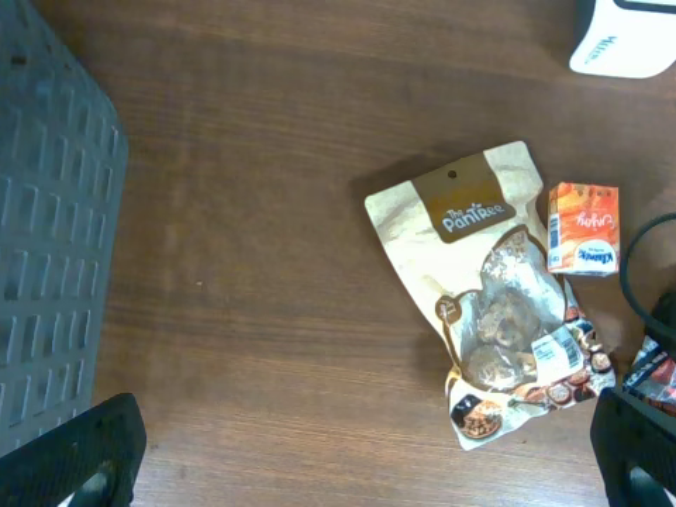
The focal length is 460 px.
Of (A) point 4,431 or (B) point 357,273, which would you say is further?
(B) point 357,273

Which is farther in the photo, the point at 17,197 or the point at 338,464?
the point at 338,464

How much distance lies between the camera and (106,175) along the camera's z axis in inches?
14.86

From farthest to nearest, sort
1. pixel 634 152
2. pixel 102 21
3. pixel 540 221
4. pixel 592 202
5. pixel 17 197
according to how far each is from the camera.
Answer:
1. pixel 102 21
2. pixel 634 152
3. pixel 540 221
4. pixel 592 202
5. pixel 17 197

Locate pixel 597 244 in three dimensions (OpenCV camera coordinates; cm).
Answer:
(20.0, -0.7, 33.6)

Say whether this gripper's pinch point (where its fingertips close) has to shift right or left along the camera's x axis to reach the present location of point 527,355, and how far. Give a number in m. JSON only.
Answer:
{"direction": "right", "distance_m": 0.144}

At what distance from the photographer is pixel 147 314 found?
1.315ft

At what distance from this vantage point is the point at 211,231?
1.331 feet

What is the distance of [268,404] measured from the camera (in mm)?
390

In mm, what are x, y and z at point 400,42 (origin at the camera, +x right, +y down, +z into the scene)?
(58, -194, 418)

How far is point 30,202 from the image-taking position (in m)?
0.279

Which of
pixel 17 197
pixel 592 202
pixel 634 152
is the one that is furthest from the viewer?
pixel 634 152

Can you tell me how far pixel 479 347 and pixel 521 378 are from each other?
0.040 m

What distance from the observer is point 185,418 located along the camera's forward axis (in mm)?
391

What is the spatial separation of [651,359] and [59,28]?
58.6cm

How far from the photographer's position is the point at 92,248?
36.6cm

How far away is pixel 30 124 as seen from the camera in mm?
271

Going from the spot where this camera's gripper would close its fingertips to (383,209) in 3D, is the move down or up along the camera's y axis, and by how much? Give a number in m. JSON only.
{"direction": "up", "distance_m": 0.070}

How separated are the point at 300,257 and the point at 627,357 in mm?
301

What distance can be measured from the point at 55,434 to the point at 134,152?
1.253 ft

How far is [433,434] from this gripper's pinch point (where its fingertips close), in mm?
321

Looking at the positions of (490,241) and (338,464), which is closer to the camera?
(490,241)

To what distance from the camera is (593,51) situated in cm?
37.7

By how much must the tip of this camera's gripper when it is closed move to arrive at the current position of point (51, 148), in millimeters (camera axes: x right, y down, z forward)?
(-184, -99, 201)

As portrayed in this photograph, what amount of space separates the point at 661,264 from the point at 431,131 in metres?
0.240

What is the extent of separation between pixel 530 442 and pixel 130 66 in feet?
1.587

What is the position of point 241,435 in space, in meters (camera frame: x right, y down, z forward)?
(-0.080, 0.153, 0.389)
